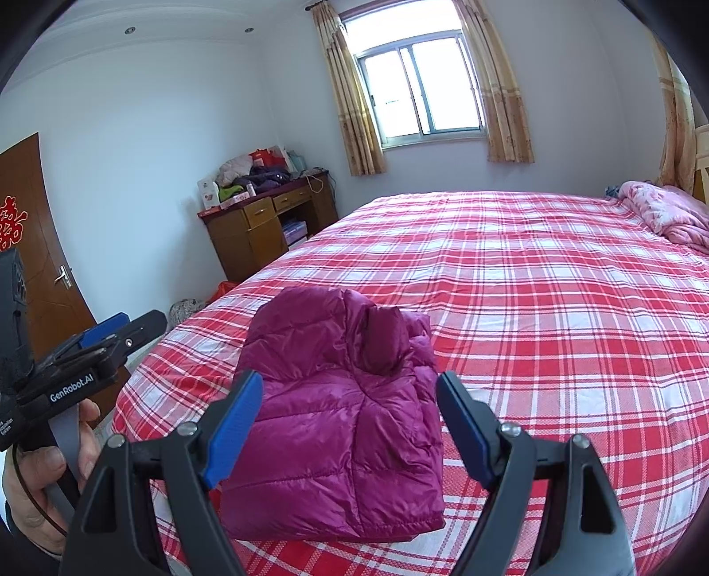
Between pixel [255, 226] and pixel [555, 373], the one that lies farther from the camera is pixel [255, 226].
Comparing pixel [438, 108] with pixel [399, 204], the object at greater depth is pixel [438, 108].
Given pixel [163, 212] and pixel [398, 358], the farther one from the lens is pixel [163, 212].
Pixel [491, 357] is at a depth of 0.32 m.
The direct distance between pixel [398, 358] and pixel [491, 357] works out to 0.16 m.
